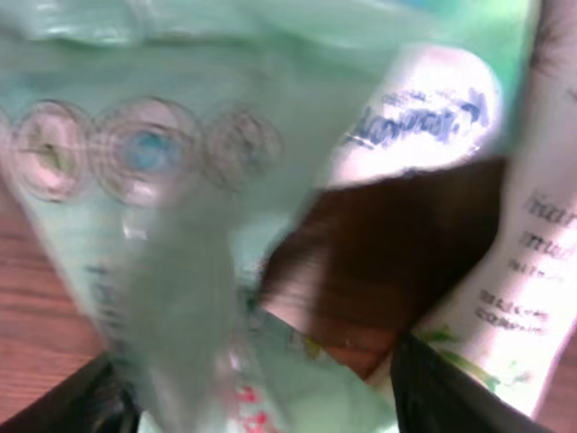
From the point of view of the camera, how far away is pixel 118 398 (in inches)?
3.24

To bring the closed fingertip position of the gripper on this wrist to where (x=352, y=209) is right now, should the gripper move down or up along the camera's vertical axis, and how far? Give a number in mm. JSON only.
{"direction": "up", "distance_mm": 36}

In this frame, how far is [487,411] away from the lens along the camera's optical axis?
6.3cm

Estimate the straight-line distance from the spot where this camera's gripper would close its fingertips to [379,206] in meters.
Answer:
0.053

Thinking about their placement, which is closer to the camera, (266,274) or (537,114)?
(537,114)

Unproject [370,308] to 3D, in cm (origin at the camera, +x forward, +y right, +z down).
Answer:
(13.1, 2.7, 3.1)

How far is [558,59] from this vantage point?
74 millimetres

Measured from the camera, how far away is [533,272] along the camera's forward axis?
0.263 ft

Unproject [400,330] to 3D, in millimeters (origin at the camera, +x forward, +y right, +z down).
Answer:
(137, 39, 39)

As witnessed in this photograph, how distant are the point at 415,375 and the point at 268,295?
54mm

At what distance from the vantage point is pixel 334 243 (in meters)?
0.118

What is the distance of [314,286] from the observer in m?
0.123

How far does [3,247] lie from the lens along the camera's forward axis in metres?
0.097

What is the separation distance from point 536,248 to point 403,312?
0.062 m

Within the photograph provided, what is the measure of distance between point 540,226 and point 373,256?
0.051m

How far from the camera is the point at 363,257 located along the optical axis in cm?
12.2

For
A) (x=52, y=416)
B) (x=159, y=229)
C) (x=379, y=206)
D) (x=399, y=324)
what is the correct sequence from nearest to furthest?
1. (x=52, y=416)
2. (x=159, y=229)
3. (x=379, y=206)
4. (x=399, y=324)

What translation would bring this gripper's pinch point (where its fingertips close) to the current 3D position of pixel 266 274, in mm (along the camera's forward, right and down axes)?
(22, -1, -16)

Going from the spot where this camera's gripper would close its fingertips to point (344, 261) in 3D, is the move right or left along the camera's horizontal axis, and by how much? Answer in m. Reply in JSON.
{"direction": "right", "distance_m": 0.023}

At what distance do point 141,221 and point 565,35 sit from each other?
0.089m

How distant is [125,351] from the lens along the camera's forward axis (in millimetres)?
84

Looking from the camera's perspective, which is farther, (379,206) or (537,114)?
(379,206)

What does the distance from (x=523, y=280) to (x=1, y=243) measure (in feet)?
0.404

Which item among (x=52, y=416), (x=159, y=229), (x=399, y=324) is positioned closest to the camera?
(x=52, y=416)

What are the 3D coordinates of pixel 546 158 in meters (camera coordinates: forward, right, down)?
(0.077, 0.049, -0.011)

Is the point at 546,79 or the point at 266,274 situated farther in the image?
the point at 266,274

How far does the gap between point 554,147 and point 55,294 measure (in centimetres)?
12.4
